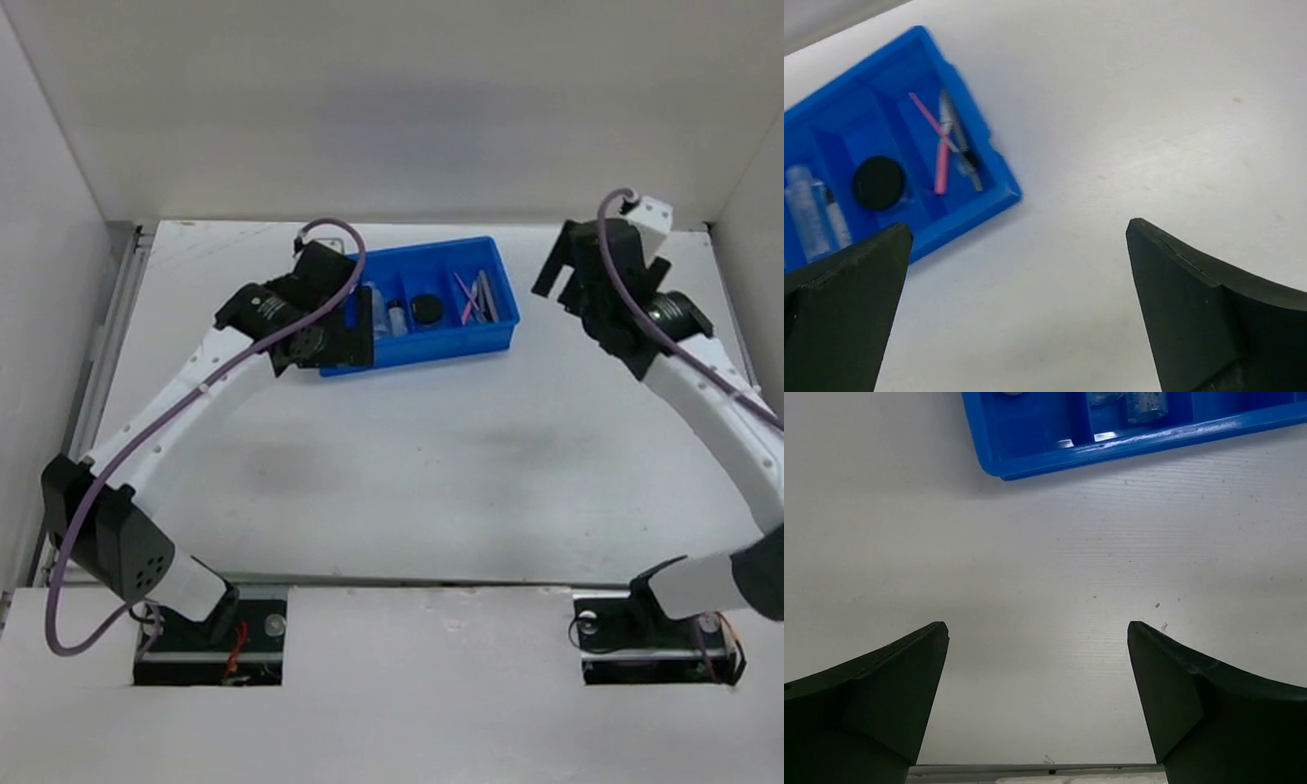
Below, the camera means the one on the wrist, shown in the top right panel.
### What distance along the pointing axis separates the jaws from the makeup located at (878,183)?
around 18.4 centimetres

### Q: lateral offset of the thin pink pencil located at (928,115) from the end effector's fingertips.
left 11.4 centimetres

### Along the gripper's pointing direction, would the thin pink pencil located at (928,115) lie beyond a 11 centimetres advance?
yes

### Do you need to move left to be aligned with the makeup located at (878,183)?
yes

